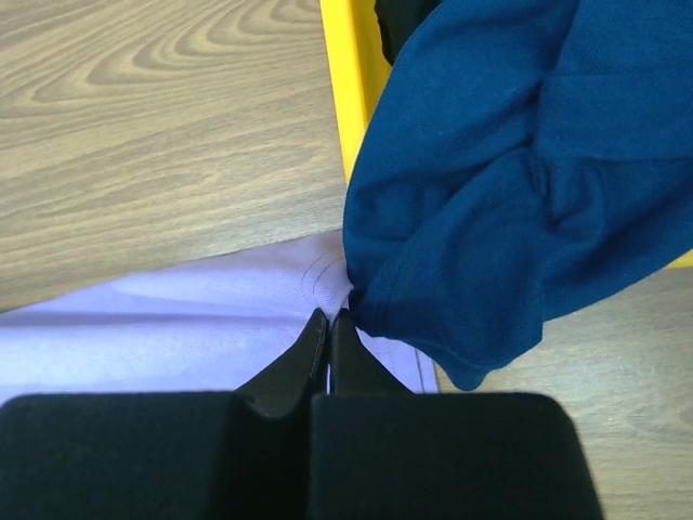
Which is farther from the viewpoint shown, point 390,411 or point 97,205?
point 97,205

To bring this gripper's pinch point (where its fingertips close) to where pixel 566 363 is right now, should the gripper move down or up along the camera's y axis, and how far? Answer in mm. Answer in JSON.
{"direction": "down", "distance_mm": 31}

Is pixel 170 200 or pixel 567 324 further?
pixel 170 200

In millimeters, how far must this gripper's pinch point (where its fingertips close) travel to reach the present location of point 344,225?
33

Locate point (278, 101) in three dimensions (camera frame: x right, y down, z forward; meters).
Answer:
(-0.039, -0.088, 0.232)

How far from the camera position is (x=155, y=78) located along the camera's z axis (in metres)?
0.25

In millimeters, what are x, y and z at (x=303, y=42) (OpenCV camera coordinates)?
(-24, -117, 225)

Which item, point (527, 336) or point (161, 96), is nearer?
point (527, 336)

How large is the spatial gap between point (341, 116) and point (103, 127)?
18.3cm

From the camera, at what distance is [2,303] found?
0.30 m

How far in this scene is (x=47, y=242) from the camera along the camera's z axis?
283mm

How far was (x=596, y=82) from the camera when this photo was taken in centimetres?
11.3

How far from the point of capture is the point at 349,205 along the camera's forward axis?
152 millimetres

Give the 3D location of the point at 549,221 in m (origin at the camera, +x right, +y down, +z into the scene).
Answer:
(0.064, -0.013, 0.134)

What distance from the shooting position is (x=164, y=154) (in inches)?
9.97

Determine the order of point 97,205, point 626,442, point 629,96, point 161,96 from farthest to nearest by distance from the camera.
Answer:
point 97,205, point 161,96, point 626,442, point 629,96

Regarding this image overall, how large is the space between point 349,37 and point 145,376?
0.782 feet

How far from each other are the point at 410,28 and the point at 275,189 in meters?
0.11

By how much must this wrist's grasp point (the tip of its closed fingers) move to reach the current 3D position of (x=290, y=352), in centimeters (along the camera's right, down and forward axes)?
(-0.8, 0.3, -4.5)

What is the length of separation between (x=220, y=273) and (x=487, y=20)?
185 mm

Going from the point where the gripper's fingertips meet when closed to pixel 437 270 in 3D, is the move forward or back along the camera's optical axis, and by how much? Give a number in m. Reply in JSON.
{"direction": "back", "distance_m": 0.019}

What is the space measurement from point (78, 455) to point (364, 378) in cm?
6.1

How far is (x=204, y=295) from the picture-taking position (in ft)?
0.83

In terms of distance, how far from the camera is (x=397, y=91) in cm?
13.8

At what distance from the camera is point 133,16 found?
0.814 feet

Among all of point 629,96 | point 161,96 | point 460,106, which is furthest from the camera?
point 161,96

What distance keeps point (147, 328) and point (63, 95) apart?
15.7cm
